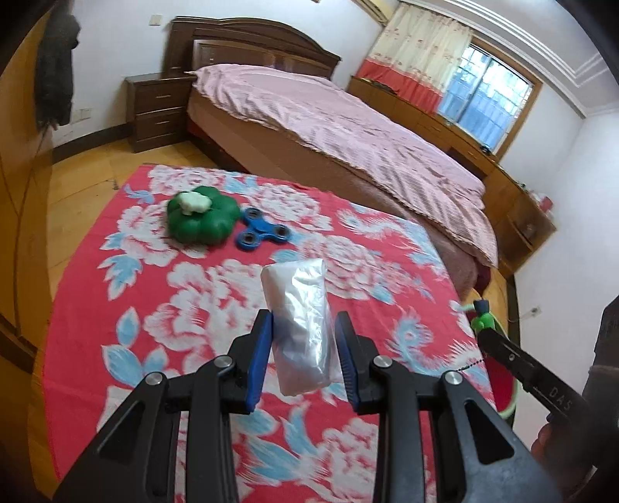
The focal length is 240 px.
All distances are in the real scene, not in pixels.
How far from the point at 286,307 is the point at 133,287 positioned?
17.8cm

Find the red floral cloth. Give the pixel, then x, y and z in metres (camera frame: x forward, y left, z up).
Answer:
(155, 310), at (0.186, 0.142, -0.051)

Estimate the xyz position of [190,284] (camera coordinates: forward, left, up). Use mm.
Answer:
(218, 117, -29)

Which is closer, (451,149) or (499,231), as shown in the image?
(499,231)

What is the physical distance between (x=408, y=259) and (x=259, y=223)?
0.25 metres

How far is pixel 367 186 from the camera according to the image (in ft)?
2.66

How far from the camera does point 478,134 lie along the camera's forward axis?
239.8cm

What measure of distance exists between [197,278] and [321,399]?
0.555 feet

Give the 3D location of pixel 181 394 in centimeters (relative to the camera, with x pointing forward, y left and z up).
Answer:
(6.4, 4.3, -4.8)

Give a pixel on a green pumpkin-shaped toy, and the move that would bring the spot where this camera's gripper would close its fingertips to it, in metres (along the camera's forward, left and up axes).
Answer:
[202, 219], offset (0.114, 0.115, 0.075)

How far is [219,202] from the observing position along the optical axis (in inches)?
10.71

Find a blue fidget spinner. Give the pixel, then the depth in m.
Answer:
(263, 232), 0.290 m

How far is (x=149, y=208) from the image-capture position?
0.857 feet

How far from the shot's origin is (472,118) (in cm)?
235.0

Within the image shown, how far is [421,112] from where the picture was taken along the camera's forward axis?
7.826ft

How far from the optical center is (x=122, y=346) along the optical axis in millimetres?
151

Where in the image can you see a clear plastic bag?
(300,323)

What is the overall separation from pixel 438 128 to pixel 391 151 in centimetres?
207.2

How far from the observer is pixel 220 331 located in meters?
0.20

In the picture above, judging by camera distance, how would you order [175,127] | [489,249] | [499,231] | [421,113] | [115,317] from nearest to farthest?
[115,317] → [489,249] → [175,127] → [499,231] → [421,113]

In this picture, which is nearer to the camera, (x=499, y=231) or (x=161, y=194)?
(x=161, y=194)
